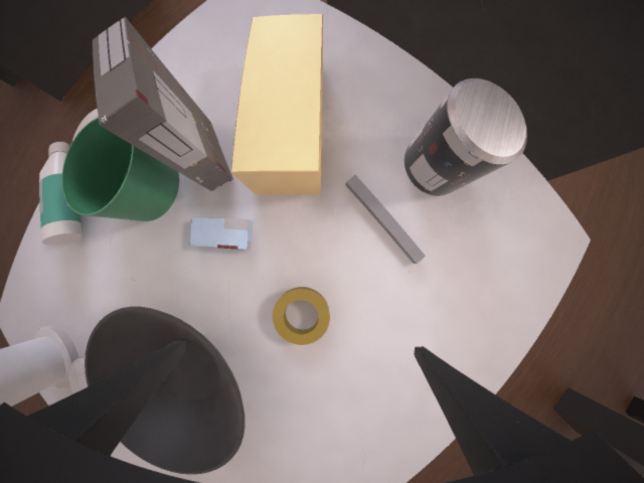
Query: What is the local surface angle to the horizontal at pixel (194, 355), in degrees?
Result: 0°.
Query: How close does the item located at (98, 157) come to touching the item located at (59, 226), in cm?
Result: 5.9 centimeters.
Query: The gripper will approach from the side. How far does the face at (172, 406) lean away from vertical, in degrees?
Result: 35°.
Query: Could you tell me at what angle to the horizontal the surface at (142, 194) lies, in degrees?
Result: 87°.
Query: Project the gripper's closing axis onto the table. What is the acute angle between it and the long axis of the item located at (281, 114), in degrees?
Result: 90°.
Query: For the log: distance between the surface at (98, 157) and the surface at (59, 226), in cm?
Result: 9.4 centimeters.
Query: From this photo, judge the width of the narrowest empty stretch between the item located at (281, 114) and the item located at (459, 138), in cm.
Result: 8.3 centimeters.
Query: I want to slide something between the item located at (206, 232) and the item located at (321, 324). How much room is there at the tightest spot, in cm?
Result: 5.3 centimeters.
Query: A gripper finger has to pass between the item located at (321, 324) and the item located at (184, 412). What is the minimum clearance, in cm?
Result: 5.5 centimeters.
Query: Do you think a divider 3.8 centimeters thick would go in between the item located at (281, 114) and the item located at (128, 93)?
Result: No.
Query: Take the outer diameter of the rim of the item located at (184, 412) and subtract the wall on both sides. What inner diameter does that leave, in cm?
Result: 15.8 centimeters.
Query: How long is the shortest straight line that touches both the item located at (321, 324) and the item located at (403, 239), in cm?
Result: 8.7 centimeters.
